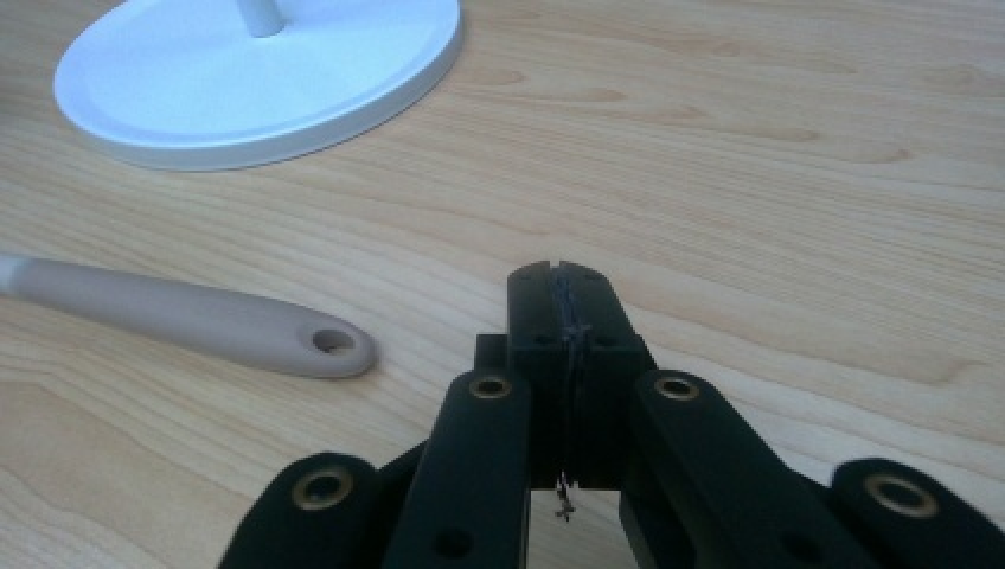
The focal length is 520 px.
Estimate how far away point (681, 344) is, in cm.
16.0
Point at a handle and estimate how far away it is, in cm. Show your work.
Position in the image: (264, 333)
Edge pixels: (179, 345), (193, 285)
Apparent size = √((193 - 179)² + (345 - 285)²) = 62 px
Actual size ≈ 1.9 cm
Distance = focal length · actual size / apparent size = 520 · 1.9 / 62 = 15.9 cm
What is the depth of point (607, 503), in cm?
13.2
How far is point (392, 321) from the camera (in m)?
0.171
